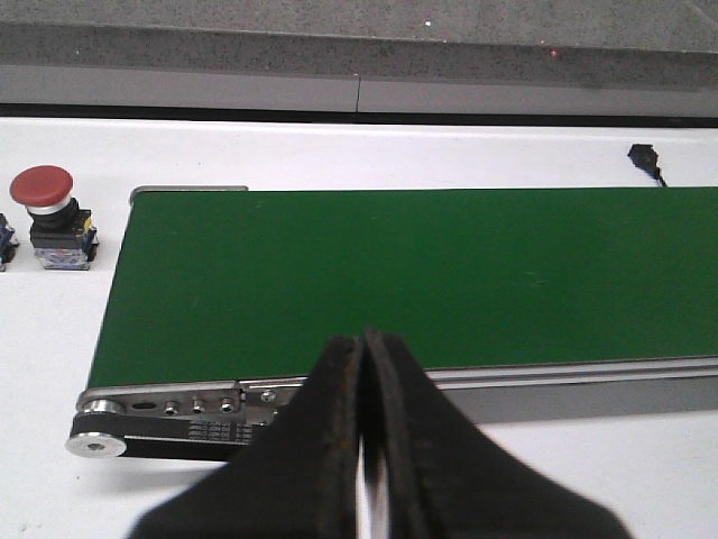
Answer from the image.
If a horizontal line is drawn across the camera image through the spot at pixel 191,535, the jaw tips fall above it.
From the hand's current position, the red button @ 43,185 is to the left.
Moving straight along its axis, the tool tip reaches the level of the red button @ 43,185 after 27 centimeters.
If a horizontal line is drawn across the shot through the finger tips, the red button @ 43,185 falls above it.
